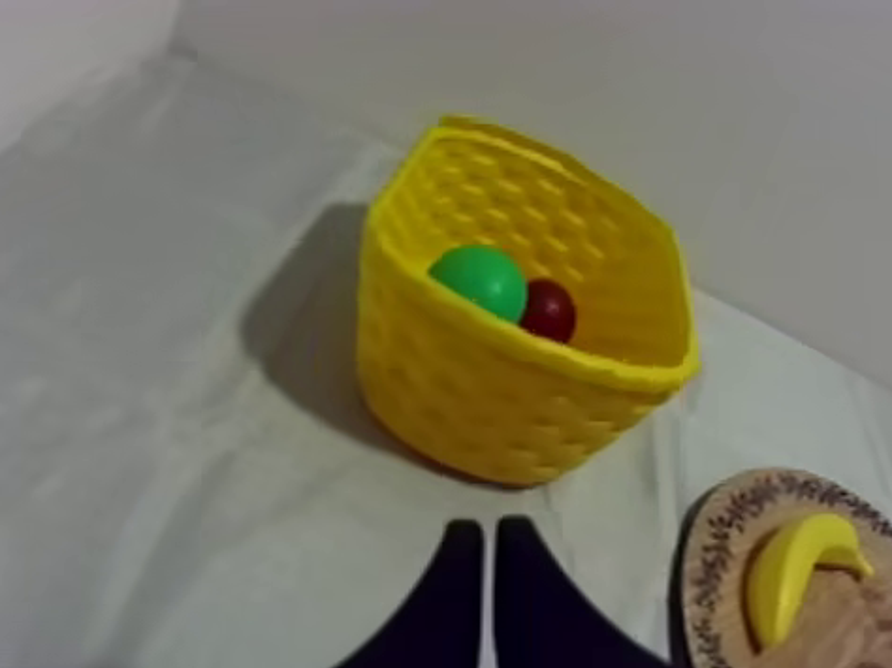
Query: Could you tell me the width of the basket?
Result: around 17.6 centimeters
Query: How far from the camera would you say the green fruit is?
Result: around 41.2 centimeters
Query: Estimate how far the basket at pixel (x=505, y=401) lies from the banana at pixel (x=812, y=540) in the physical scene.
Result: around 24.5 centimeters
